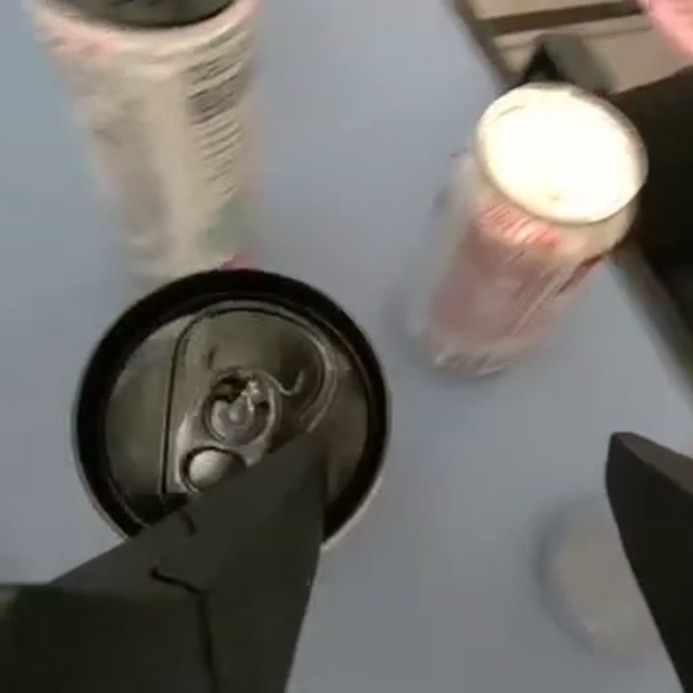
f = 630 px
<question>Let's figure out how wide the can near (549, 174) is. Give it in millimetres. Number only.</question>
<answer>57</answer>
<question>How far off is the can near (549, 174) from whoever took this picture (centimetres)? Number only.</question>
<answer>20.1</answer>
